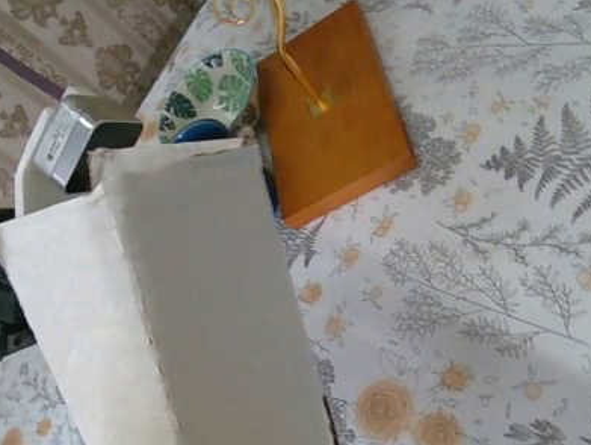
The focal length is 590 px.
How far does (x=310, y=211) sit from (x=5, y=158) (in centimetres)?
45.7

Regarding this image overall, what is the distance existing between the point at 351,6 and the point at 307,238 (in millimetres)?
240

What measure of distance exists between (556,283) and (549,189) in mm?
70

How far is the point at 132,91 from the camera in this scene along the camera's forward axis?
0.844 meters

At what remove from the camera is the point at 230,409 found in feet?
0.274

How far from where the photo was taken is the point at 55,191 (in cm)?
28.3

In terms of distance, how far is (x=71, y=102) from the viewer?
273 mm

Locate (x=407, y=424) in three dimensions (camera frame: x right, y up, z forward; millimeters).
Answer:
(74, -134, 385)

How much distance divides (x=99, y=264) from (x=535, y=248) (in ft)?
1.204

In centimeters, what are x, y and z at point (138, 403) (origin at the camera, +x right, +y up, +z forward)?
(-2.3, -2.6, 8.3)

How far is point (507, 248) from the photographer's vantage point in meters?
0.407

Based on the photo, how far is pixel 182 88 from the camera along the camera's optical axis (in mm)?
631

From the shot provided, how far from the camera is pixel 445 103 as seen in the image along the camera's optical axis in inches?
19.58

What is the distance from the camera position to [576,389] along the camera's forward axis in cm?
34.2

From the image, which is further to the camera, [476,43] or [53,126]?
[476,43]

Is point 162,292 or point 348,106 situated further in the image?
point 348,106

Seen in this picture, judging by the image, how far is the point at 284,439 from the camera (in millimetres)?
91

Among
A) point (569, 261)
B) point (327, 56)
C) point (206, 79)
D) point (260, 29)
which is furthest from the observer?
point (260, 29)

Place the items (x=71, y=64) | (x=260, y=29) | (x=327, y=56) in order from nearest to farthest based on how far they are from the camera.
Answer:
(x=327, y=56), (x=260, y=29), (x=71, y=64)

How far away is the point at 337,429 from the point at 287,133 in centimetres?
27.4

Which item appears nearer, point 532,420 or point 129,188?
point 129,188

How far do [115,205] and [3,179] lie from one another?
0.764 meters

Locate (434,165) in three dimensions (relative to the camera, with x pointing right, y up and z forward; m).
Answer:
(0.108, 0.043, 0.473)
